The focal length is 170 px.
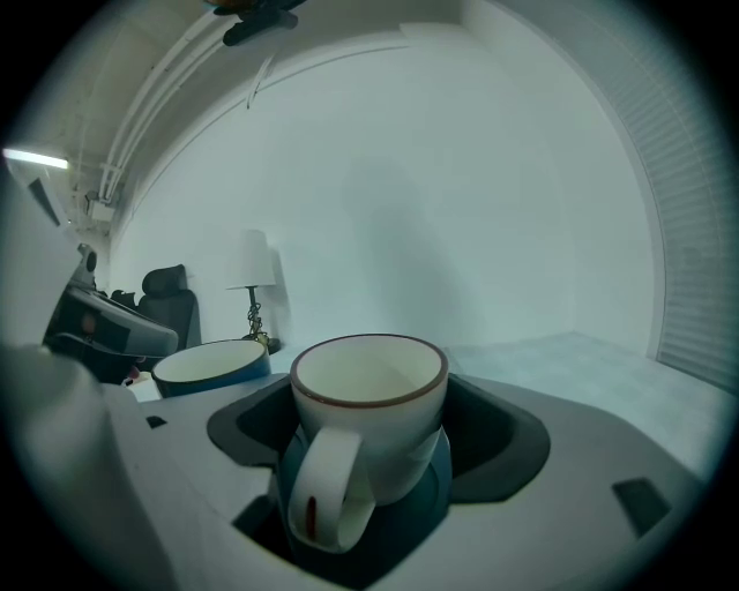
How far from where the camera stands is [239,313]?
0.589 meters

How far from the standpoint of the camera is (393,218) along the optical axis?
47.1 cm

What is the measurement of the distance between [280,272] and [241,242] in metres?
0.156

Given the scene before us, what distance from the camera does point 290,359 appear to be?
0.437 metres

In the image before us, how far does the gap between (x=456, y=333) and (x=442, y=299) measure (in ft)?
0.340

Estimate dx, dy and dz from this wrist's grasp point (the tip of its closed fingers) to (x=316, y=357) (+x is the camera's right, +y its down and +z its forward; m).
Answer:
(-0.021, -0.019, -0.019)

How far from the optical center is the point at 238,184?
577mm

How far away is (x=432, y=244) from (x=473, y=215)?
0.497 feet

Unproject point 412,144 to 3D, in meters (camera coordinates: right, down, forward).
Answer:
(0.136, -0.463, 0.445)

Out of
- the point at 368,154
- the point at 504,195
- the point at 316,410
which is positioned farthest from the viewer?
the point at 368,154

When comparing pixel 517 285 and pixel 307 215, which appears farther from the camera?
pixel 307 215

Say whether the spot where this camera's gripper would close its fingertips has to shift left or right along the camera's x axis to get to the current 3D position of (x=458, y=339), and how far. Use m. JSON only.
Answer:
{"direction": "right", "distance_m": 0.259}

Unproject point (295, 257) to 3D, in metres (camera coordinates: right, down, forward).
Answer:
(-0.240, -0.111, 0.534)

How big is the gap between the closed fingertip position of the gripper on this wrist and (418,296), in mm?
391

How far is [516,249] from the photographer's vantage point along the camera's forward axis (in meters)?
0.407

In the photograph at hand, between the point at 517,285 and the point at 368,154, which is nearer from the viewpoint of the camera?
the point at 517,285

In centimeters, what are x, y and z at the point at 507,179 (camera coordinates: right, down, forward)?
(42.2, -34.6, 39.6)

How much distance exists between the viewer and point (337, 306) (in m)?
0.514

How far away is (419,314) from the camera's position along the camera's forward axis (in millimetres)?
470

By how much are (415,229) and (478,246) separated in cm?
18.5

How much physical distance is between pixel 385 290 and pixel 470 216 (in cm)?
32.3

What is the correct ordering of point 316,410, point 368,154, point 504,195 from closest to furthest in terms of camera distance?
point 316,410 < point 504,195 < point 368,154

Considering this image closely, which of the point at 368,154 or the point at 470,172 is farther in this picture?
the point at 368,154

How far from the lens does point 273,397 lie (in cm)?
6.4

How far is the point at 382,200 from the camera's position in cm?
47.3

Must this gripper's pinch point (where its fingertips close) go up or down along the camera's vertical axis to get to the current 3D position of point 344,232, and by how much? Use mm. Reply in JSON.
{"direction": "up", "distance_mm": 230}

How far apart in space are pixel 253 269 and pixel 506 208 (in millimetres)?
754
